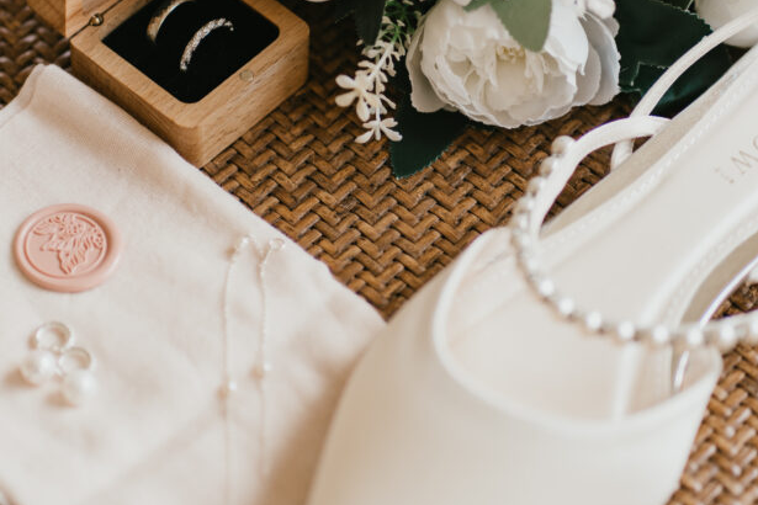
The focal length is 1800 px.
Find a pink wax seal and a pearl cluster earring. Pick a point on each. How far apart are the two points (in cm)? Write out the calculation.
Pink wax seal: pixel (67, 246), depth ≈ 42.0 cm
Pearl cluster earring: pixel (59, 363), depth ≈ 40.3 cm
Difference across the image ≈ 2.5 cm
Depth difference = 42.0 - 40.3 = 1.7 cm
Total distance = √(difference across the image² + depth difference²) = √(2.5² + 1.7²) = 3.0 cm
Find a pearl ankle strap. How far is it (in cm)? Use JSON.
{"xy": [656, 333], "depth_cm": 38.9}
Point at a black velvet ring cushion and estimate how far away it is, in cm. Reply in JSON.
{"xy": [183, 28], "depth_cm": 44.7}
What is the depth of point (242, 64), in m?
0.447
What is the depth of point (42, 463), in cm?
39.1
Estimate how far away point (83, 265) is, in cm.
41.8
